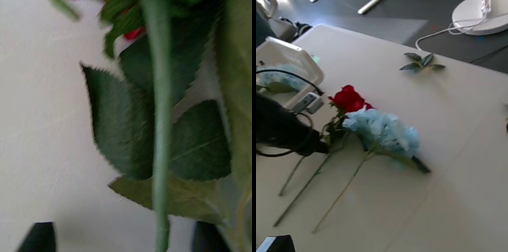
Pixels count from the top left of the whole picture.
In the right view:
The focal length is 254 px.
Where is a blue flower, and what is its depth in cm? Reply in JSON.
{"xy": [385, 133], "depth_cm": 50.2}
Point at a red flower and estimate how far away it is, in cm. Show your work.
Pixel: (350, 98)
Endpoints: (342, 111), (359, 94)
Size in pixels = √((359 - 342)² + (111 - 94)²) = 24 px
True size ≈ 6.1 cm
Depth = focal length · true size / size in pixels = 254 · 6.1 / 24 = 64.6 cm
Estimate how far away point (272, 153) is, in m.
0.678
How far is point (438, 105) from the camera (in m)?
0.609
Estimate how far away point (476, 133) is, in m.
0.531
